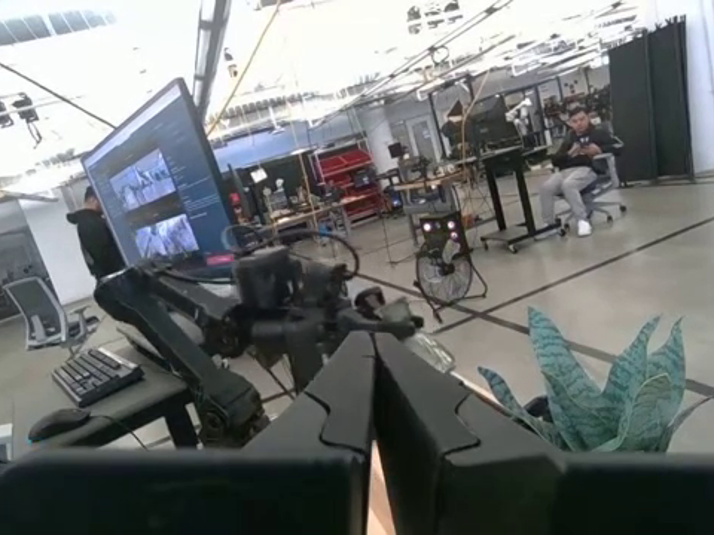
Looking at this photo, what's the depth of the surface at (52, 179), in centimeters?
449.1 cm.
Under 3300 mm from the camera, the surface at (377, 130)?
No.
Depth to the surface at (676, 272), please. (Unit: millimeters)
3472 mm.
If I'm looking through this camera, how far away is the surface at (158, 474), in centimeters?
3.4 cm.
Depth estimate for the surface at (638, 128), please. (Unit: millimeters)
5666 mm.
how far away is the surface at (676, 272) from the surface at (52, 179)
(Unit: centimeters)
533.2 cm.
